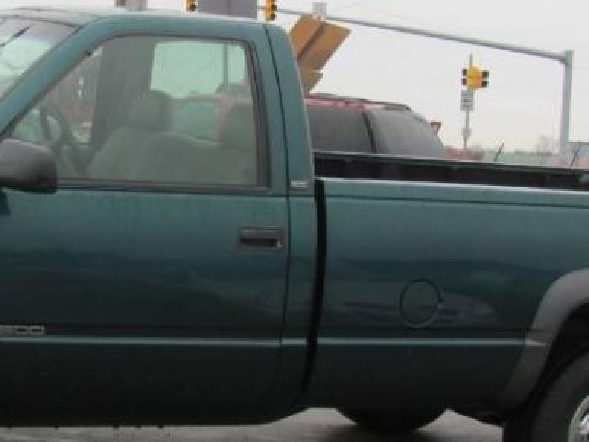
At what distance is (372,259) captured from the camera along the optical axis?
17.8 feet

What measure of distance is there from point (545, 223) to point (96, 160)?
1.86 m

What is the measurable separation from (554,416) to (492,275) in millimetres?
754

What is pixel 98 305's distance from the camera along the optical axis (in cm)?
502

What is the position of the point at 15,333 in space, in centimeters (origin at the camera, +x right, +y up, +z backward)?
(-99, -40, -492)

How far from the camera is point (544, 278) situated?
18.8ft

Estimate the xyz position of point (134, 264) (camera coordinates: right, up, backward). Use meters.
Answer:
(-0.58, -0.16, -5.06)

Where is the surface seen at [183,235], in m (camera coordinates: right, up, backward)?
(-0.41, -0.05, -5.15)

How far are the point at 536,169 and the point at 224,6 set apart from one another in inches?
249

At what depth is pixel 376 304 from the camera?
5455 mm

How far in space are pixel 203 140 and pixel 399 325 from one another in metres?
1.06

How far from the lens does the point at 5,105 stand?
5037mm

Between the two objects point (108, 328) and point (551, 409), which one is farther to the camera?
point (551, 409)

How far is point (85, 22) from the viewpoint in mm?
5305

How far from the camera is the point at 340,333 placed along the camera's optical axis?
5.41 m

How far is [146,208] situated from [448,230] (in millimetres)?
1226

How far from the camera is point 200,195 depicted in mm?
5220

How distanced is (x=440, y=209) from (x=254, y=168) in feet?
2.51

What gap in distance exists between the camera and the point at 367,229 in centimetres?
542
